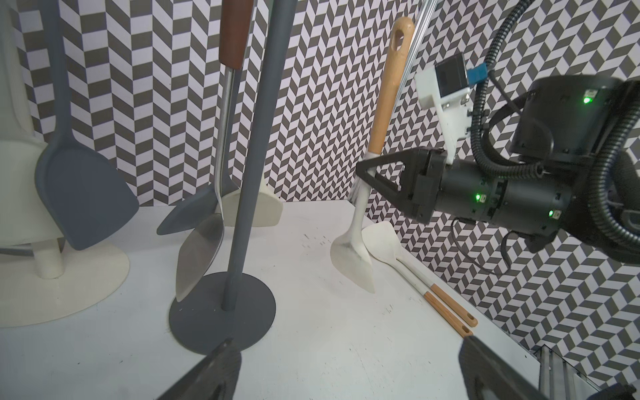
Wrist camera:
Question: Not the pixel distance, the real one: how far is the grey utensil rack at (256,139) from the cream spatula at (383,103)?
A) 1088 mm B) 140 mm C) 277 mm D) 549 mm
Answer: B)

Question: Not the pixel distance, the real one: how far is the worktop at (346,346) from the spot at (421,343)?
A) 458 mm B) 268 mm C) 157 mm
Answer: C)

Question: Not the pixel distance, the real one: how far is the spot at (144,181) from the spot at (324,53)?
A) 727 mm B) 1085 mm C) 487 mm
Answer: C)

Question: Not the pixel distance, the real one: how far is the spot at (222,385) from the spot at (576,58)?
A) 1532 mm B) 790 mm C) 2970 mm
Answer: B)

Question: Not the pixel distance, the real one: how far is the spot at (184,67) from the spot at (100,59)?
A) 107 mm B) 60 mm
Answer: A)

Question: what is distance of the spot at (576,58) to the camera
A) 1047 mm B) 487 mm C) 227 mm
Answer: B)

